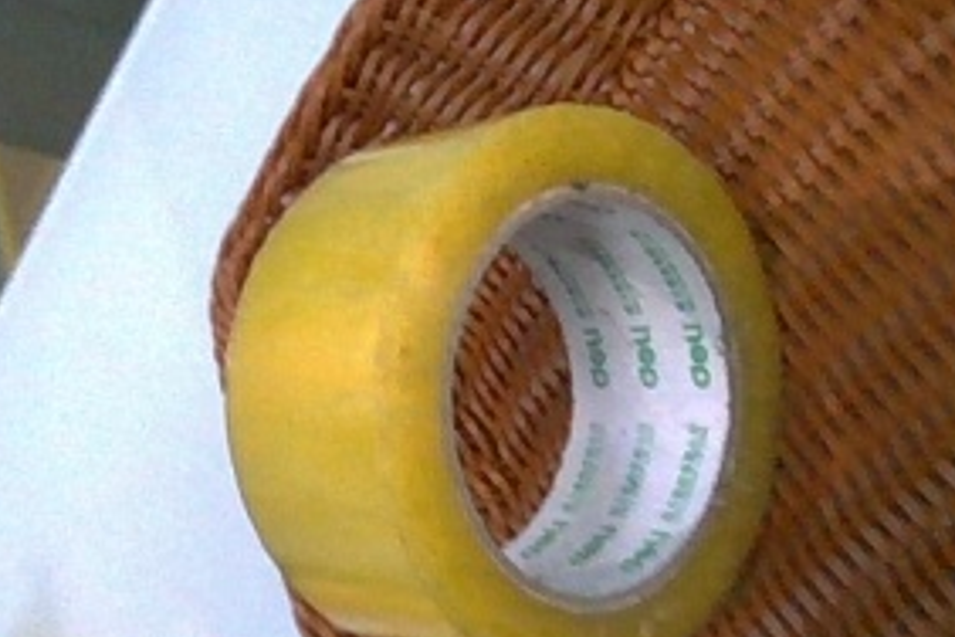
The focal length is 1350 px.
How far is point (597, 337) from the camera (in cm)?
30.8
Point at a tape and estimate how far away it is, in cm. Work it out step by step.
Pixel: (634, 242)
Edges: (228, 396), (777, 396)
Size in pixels = 777 - 228 = 549 px
True size: about 11.7 cm
Distance from the camera = focal length * true size / size in pixels = 1350 * 11.7 / 549 = 28.8 cm
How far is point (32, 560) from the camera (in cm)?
66.0
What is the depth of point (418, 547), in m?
0.24
